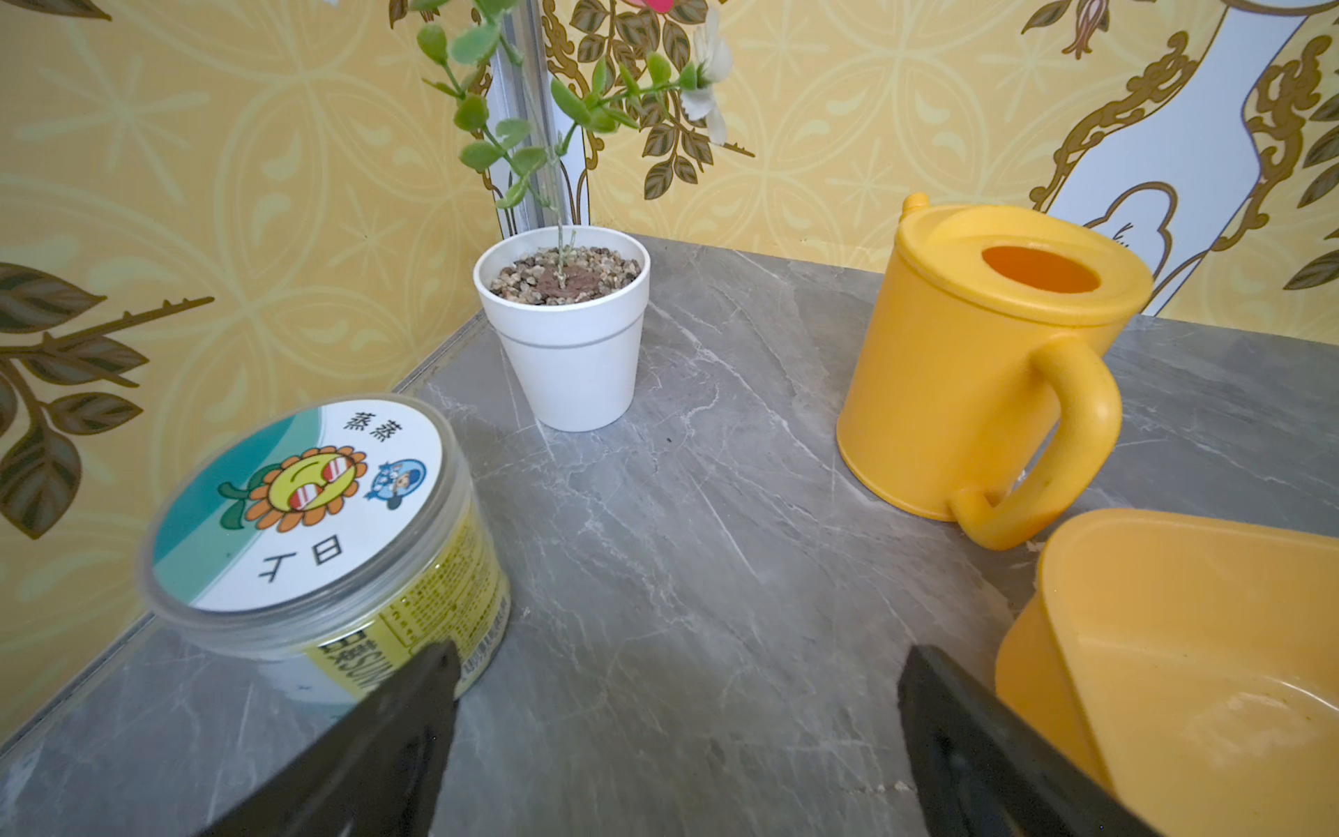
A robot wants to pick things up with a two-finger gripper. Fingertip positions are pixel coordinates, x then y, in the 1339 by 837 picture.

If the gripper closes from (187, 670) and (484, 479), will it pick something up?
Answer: Yes

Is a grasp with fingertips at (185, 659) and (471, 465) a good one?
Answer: Yes

